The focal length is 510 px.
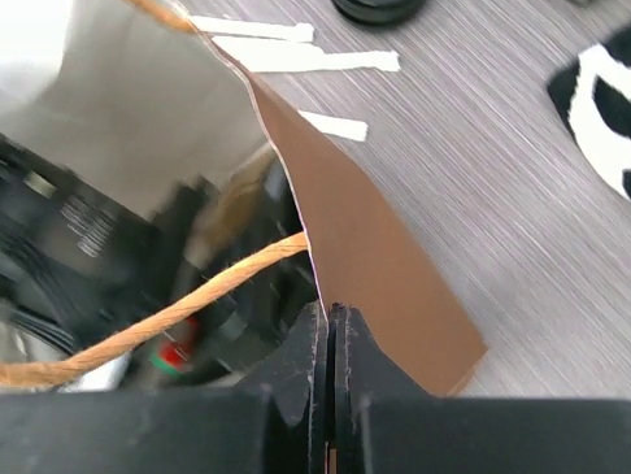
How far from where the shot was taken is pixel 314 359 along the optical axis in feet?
0.327

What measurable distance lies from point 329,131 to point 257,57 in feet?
0.322

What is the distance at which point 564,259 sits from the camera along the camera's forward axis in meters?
0.374

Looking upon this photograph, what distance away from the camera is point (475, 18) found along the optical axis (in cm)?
42.7

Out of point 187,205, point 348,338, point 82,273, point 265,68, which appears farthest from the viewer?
point 265,68

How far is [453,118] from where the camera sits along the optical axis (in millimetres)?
414

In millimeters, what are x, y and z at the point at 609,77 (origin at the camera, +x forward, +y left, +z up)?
(371, -221, 120)

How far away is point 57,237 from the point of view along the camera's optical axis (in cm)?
16.4

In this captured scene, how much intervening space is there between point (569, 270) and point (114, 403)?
0.395 meters

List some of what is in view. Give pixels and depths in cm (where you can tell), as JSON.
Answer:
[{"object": "table", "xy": [538, 192], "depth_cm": 38.8}, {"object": "twisted orange cord handle", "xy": [185, 307]}, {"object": "paper bag", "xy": [370, 257]}]

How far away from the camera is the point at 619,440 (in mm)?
31

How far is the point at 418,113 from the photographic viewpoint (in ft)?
1.384

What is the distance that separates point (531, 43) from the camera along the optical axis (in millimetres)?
412

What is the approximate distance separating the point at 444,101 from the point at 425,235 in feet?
0.373

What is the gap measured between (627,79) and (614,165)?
0.203 ft

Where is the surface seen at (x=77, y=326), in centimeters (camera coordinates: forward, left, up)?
(17.1, 7.9, -3.0)

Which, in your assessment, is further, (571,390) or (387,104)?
(387,104)

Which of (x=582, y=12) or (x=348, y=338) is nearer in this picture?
(x=348, y=338)
